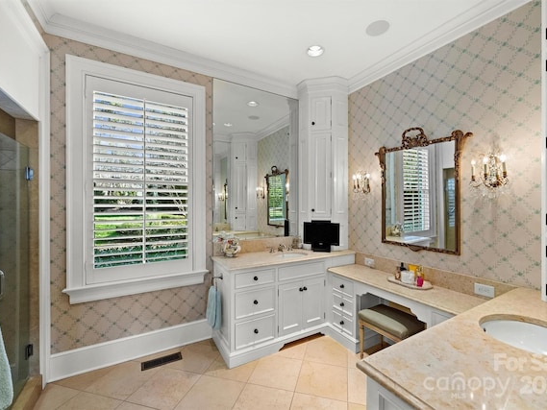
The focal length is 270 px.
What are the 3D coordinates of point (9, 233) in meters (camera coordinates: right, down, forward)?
(-1.78, 0.19, 1.88)

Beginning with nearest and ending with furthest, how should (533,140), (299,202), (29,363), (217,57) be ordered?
(533,140), (29,363), (217,57), (299,202)

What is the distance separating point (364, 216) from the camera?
304 centimetres

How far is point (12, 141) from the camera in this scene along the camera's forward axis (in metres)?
1.92

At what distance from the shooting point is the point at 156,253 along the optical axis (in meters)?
2.60

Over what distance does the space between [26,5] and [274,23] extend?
1.75 meters

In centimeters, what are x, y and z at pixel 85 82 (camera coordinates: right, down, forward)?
(-161, -106, 236)

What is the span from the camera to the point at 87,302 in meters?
2.39

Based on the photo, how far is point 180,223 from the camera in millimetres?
2711

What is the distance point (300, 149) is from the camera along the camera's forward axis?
3.32m

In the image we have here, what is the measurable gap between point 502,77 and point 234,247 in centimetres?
269

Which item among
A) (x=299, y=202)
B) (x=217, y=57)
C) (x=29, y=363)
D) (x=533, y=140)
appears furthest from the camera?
(x=299, y=202)

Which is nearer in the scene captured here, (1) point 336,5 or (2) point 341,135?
(1) point 336,5

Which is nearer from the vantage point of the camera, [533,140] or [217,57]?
[533,140]

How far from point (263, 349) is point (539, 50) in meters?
3.17

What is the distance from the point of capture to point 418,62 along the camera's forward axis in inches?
97.0

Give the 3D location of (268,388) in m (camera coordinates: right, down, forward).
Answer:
(-0.03, 1.44, 2.09)

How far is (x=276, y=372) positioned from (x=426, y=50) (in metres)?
3.19

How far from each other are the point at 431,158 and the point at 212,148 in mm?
2159

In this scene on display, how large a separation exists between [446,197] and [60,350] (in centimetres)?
352

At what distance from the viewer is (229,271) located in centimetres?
244

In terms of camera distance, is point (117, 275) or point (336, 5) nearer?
point (336, 5)

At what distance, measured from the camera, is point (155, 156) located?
103 inches
